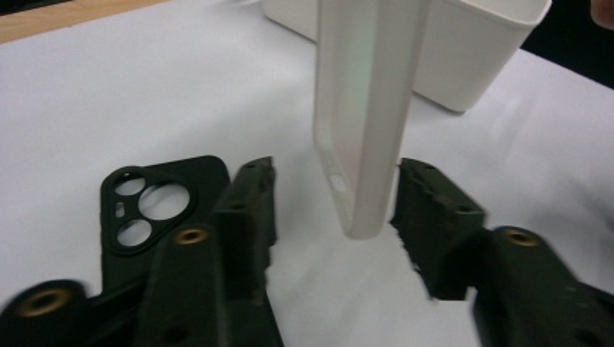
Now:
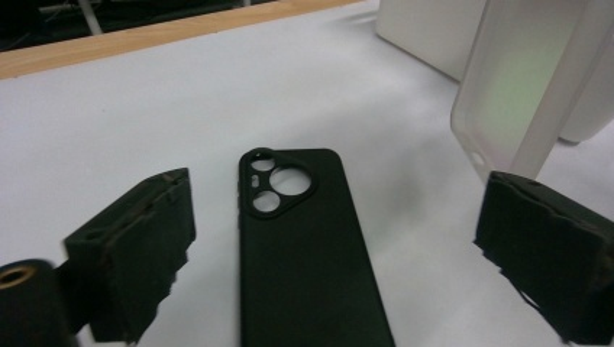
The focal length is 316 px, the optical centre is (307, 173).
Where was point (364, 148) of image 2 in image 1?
[254, 147]
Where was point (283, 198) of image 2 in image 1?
[154, 225]
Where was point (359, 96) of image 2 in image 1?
[248, 88]
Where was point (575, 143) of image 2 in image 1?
[461, 113]
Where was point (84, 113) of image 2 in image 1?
out of view
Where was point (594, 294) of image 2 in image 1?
on the gripper
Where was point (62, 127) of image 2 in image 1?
out of view
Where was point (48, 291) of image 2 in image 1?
on the gripper
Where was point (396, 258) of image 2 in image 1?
[291, 267]
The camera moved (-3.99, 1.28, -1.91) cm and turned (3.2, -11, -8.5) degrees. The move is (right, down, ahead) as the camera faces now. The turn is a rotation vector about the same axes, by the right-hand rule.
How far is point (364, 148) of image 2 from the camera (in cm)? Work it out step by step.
Match in image 1: (254, 147)
Lens distortion: small
Corrected for the turn = (254, 147) rotated by (-3.2, 11, 8.5) degrees = (318, 162)
Disparity in x = 318 − 364 = -46 px
Pixels from centre = 318 − 307 = 11 px
Depth = (focal length × move right − pixels from centre × move ahead) / disparity = (316 × (-3.99) − 11 × (-1.91)) / (-46) = (-1260.84 − (-21.01)) / (-46) = -1239.83 / (-46) = 27.0 cm
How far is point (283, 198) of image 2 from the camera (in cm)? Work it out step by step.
Match in image 1: (154, 225)
Lens distortion: small
Corrected for the turn = (154, 225) rotated by (-3.2, 11, 8.5) degrees = (215, 221)
Disparity in x = 215 − 283 = -68 px
Pixels from centre = 215 − 307 = -92 px
Depth = (focal length × move right − pixels from centre × move ahead) / disparity = (316 × (-3.99) − (-92) × (-1.91)) / (-68) = (-1260.84 − 175.72) / (-68) = -1436.56 / (-68) = 21.1 cm
